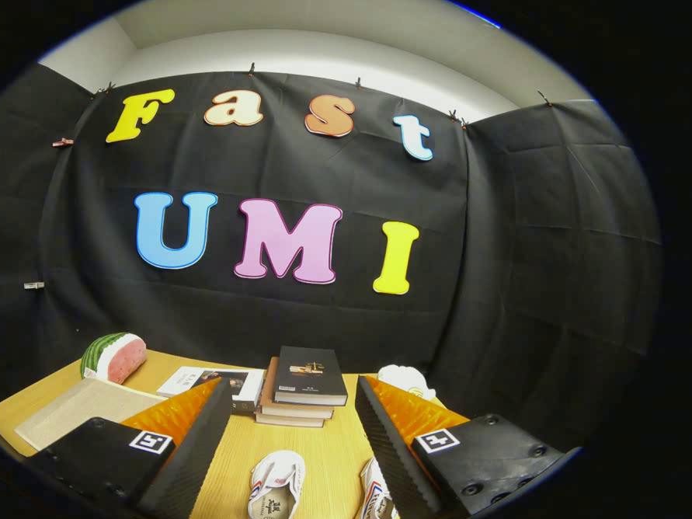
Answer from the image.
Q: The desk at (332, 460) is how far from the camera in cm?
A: It's roughly 36.4 centimeters from the lens.
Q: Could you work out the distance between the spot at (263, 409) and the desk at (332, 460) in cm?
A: Looks like 20.5 centimeters.
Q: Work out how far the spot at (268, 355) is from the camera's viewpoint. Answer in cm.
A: The spot at (268, 355) sits about 86.7 centimeters away.
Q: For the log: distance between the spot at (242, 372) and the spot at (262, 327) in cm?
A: I get 28.2 centimeters.
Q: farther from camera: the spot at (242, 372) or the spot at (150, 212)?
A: The spot at (150, 212), it's more distant.
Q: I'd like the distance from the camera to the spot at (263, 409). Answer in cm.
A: Maybe 44.9 centimeters.
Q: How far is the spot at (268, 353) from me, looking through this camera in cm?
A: Maybe 86.7 centimeters.
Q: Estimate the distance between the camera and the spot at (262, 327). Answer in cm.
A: Around 86.0 centimeters.
